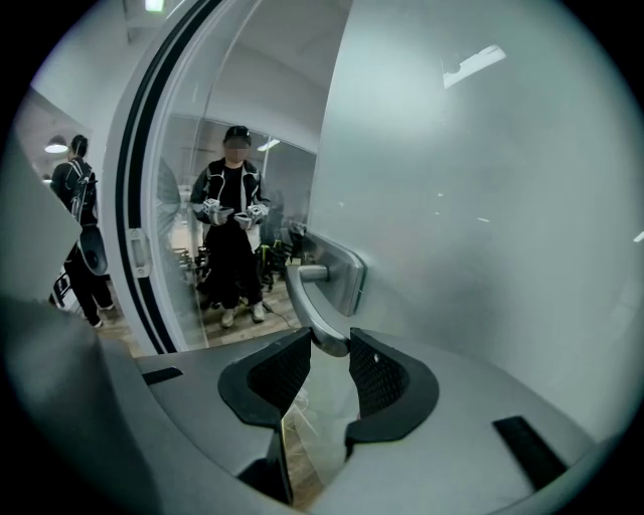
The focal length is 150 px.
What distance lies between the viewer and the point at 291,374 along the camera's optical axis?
0.245 ft

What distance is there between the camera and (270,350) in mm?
69

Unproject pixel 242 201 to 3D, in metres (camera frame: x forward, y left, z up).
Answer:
(0.902, 0.539, 0.351)

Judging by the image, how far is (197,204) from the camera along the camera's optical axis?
2.480 feet

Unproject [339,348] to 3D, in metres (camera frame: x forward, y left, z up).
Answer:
(0.097, -0.011, -0.066)

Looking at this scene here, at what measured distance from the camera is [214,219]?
73.7 centimetres

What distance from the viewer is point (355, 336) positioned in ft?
0.289

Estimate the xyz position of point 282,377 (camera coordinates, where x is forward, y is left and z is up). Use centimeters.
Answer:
(6.8, 2.2, -6.7)

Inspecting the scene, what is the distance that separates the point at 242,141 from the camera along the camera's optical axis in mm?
799

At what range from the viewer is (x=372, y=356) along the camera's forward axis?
7.0 cm

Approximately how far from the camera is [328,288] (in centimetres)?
19.6

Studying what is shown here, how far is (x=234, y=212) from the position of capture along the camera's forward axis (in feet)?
2.904
